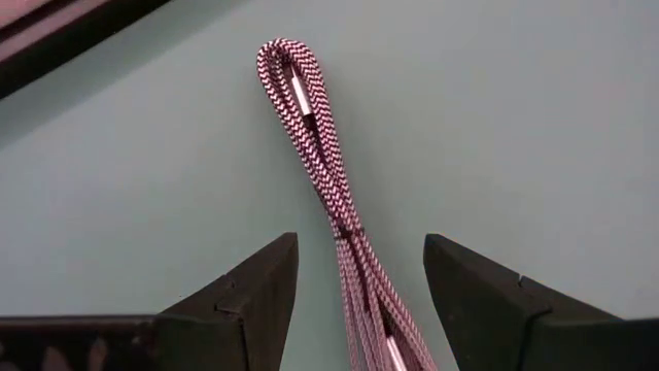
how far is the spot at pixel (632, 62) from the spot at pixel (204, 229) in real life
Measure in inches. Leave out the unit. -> 8.7
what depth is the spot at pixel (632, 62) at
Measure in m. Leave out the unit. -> 0.159
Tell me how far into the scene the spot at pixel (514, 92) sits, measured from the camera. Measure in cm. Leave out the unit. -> 16.0
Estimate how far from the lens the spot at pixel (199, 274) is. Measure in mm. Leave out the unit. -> 155
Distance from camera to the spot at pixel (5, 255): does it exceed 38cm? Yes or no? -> No
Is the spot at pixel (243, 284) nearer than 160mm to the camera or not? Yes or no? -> Yes
